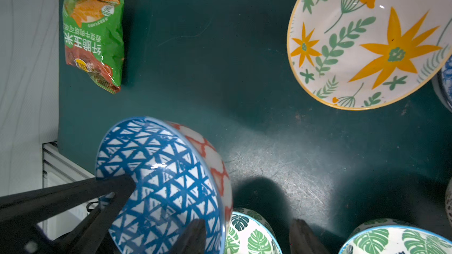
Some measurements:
<question>Sideways move to line up with the crinkly green snack bag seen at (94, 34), please.</question>
<answer>23.4 centimetres left</answer>
<question>How far forward is the crinkly green snack bag, measured from the fingertips along where the gripper points?</question>
<answer>25.4 centimetres</answer>
<question>Find how much the crinkly green snack bag is above or below the end effector axis, per the wrist camera.</question>
<answer>8.6 centimetres up</answer>
